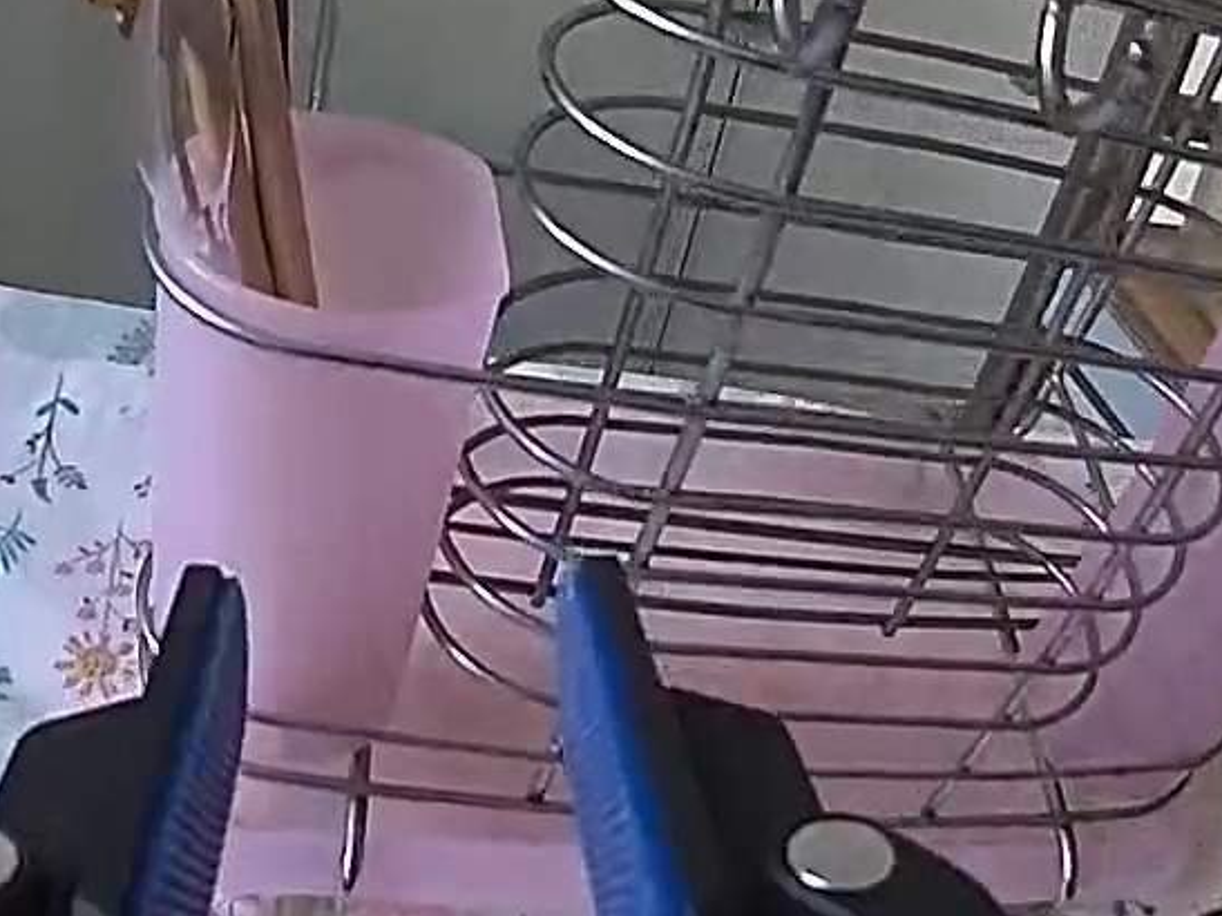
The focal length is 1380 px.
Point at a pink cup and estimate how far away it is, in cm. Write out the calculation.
Position in the image: (302, 468)
Opposite edges: (153, 404), (451, 474)
Size in the image = sqrt((451 - 153)^2 + (474 - 404)^2) = 306 px
Real size ≈ 5.2 cm
Depth = focal length * real size / size in the image = 1380 * 5.2 / 306 = 23.5 cm
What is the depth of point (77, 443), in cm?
39.6
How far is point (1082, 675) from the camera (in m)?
0.28
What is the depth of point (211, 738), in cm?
10.7
